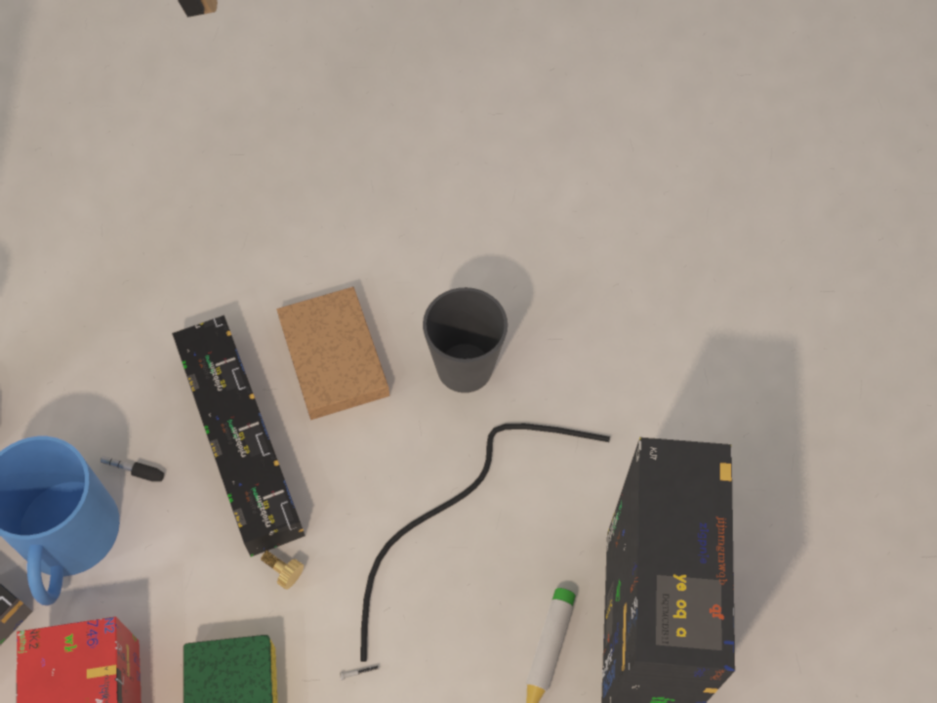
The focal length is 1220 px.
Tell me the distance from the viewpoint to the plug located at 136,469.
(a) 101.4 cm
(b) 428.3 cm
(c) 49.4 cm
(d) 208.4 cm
a
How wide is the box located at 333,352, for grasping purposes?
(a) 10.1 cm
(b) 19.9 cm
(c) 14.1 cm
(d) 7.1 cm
d
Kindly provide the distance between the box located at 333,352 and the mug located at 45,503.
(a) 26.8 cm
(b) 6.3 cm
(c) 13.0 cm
a
